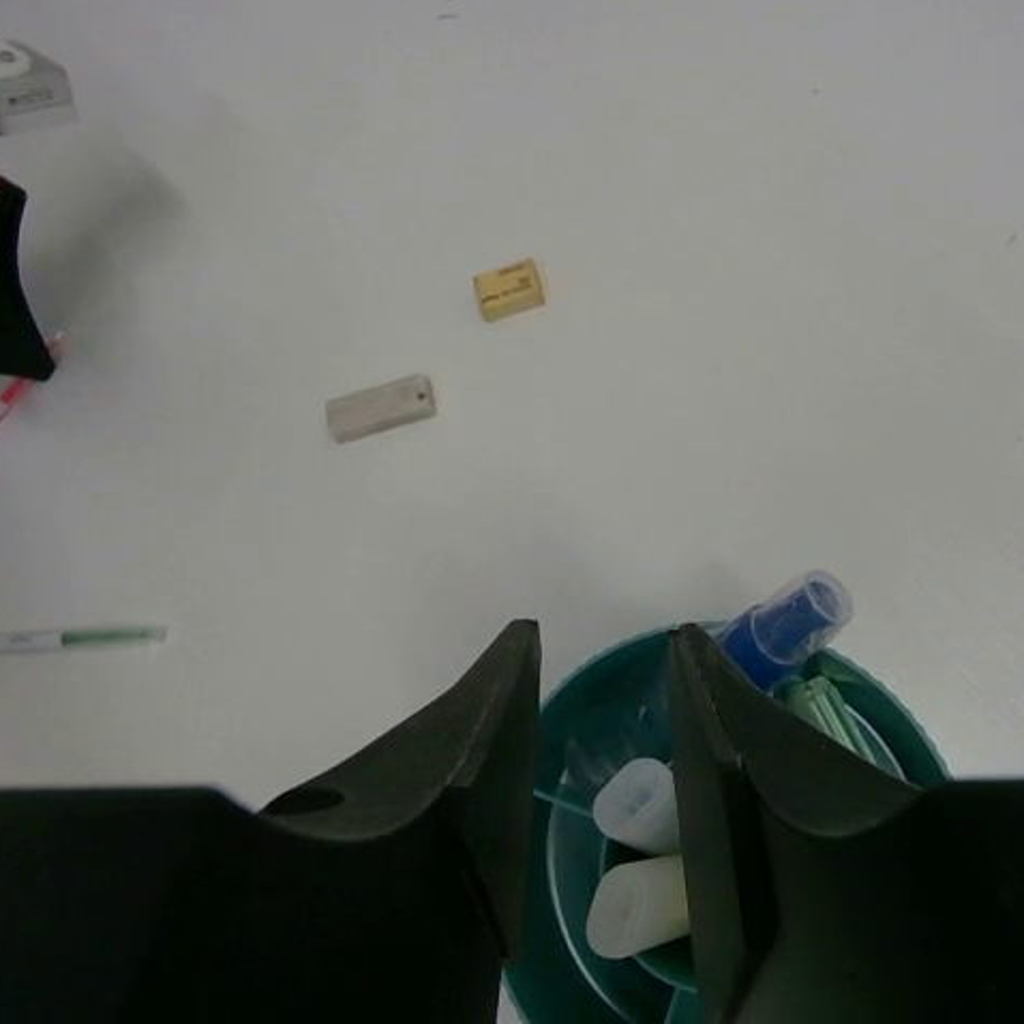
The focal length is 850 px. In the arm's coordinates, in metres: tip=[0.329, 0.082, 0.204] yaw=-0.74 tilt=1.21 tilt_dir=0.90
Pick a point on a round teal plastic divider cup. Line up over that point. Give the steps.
Round teal plastic divider cup: at (562, 982)
Where the gripper would land: (708, 746)
Error right in the picture ~ -0.045 m
Error up in the picture ~ -0.079 m
Picture right, in the arm's axes = (cos(yaw), sin(yaw)) = (cos(-0.74), sin(-0.74)) = (0.738, -0.674)
Picture up, in the arm's axes = (-sin(yaw), cos(yaw)) = (0.674, 0.738)
Move = error right * picture right + error up * picture up = -0.045 * (0.738, -0.674) + (-0.079) * (0.674, 0.738) = (-0.086, -0.028) m
Goal = tip + move = (0.329, 0.082) + (-0.086, -0.028) = (0.243, 0.054) m
Distance to move = sqrt((-0.086)**2 + (-0.028)**2) = 0.090 m
Lined up already (within 0.02 m)? 0.090 >= 0.02, so no
